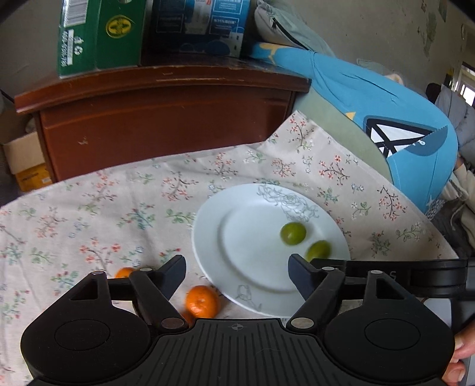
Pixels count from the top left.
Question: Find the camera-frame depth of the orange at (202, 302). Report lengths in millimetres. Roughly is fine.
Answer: 181 mm

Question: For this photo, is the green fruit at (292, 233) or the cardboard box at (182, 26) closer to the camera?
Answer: the green fruit

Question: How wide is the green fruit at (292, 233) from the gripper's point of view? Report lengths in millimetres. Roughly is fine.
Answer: 33 mm

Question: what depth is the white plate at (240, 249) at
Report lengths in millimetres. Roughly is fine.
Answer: 257 mm

